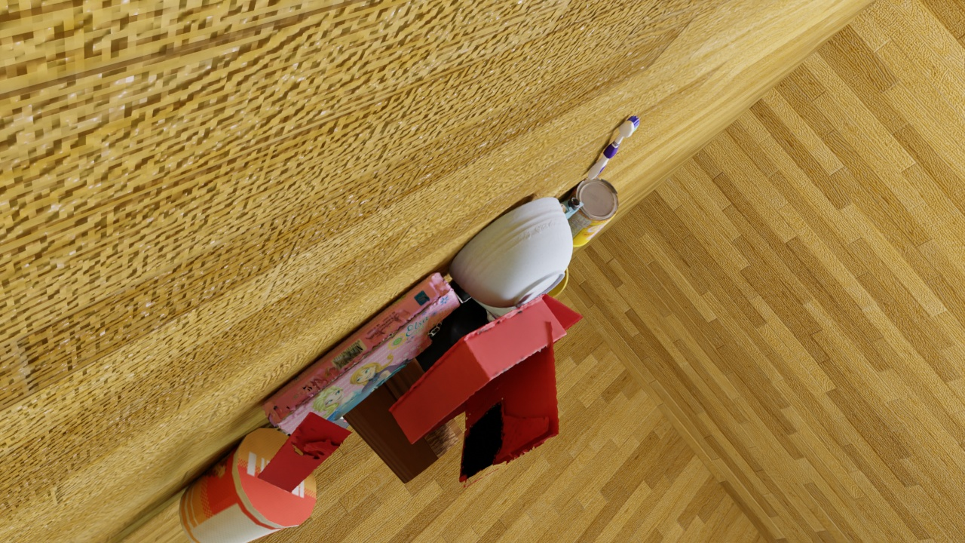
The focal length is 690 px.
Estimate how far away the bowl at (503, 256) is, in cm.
77.8
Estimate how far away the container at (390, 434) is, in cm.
91.3
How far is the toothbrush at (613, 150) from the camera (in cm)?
82.4
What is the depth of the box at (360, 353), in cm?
73.6
